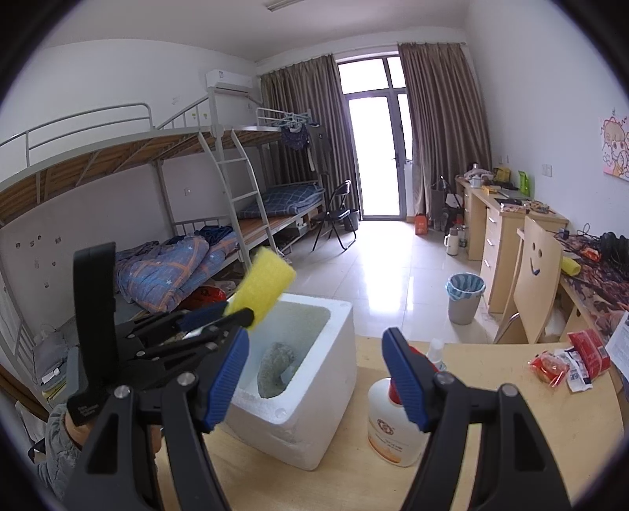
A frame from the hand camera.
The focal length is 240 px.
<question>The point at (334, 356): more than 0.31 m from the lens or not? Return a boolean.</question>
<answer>False</answer>
